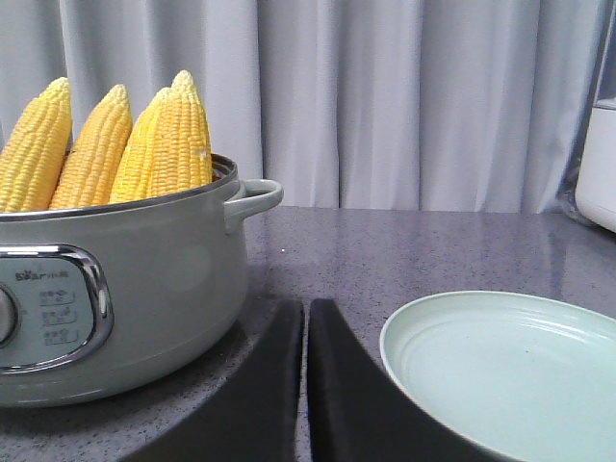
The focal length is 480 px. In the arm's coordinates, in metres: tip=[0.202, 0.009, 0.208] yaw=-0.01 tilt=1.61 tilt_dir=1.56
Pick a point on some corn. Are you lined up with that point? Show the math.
Corn: at (33, 154)
Going straight down, the gripper lands: below the picture
Gap right in the picture: about -0.222 m
Gap up in the picture: about 0.289 m
Picture right, in the arm's axes = (cos(yaw), sin(yaw)) = (cos(-0.01), sin(-0.01)) = (1.000, -0.010)
Picture up, in the arm's axes = (-sin(yaw), cos(yaw)) = (0.010, 1.000)
Move = gap right * picture right + gap up * picture up = -0.222 * (1.000, -0.010) + 0.289 * (0.010, 1.000) = (-0.219, 0.291) m
Target = tip + move = (0.202, 0.009) + (-0.219, 0.291) = (-0.017, 0.300) m
Length of the move = sqrt((-0.219)^2 + 0.291^2) = 0.364 m
Lined up (within 0.02 m)? 0.364 >= 0.02, so no
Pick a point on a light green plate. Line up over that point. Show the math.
Light green plate: at (512, 370)
Going straight down, the gripper lands: below the picture
Gap right in the picture: about 0.146 m
Gap up in the picture: about 0.182 m
Picture right, in the arm's axes = (cos(yaw), sin(yaw)) = (cos(-0.01), sin(-0.01)) = (1.000, -0.010)
Picture up, in the arm's axes = (-sin(yaw), cos(yaw)) = (0.010, 1.000)
Move = gap right * picture right + gap up * picture up = 0.146 * (1.000, -0.010) + 0.182 * (0.010, 1.000) = (0.148, 0.181) m
Target = tip + move = (0.202, 0.009) + (0.148, 0.181) = (0.350, 0.190) m
Length of the move = sqrt(0.148^2 + 0.181^2) = 0.234 m
Already lined up (within 0.02 m)? 0.234 >= 0.02, so no
